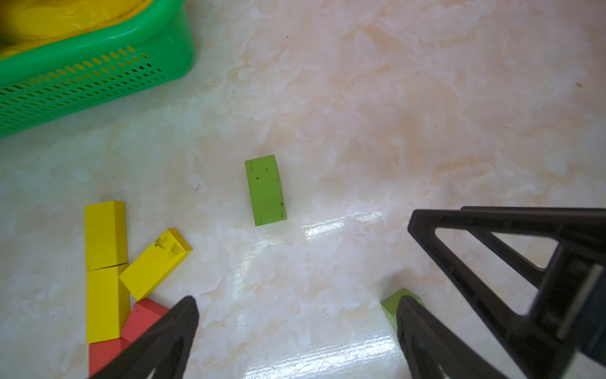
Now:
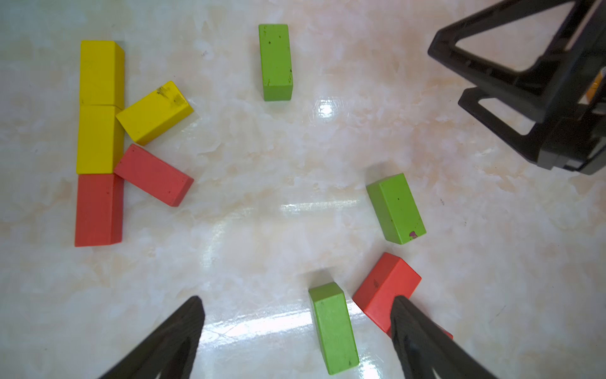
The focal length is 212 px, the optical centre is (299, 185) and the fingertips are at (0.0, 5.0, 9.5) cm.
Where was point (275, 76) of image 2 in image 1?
[266, 214]
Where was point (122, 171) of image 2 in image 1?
[128, 333]
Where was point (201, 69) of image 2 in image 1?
[196, 204]
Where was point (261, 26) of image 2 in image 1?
[247, 161]
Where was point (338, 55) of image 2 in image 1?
[331, 160]
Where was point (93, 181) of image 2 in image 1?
[102, 348]
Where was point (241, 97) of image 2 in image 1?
[237, 225]
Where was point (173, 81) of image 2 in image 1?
[170, 227]
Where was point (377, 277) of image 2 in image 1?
out of view
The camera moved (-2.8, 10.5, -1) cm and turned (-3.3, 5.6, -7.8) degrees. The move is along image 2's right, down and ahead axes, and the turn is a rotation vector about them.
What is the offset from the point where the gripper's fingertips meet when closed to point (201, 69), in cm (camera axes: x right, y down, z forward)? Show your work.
Same point in image 1: (196, 204)
Lens distortion: small, but non-square pixels can throw off triangulation
Depth ≈ 22.6 cm
Right of the camera ≈ -10.4 cm
Down from the camera ≈ -11.7 cm
Offset = (right, down, depth) - fingertips = (-10.4, -11.7, 22.6) - (0.0, 5.0, 9.5) = (-10.4, -16.7, 13.1) cm
Between the fingers? no
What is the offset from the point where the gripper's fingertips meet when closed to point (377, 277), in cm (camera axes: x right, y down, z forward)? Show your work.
Same point in image 1: out of view, so can't triangulate
Depth ≈ 21.2 cm
Right of the camera ≈ 7.8 cm
Down from the camera ≈ 8.6 cm
Offset = (right, down, depth) - fingertips = (7.8, 8.6, 21.2) - (0.0, 5.0, 9.5) = (7.8, 3.6, 11.7) cm
Between the fingers? no
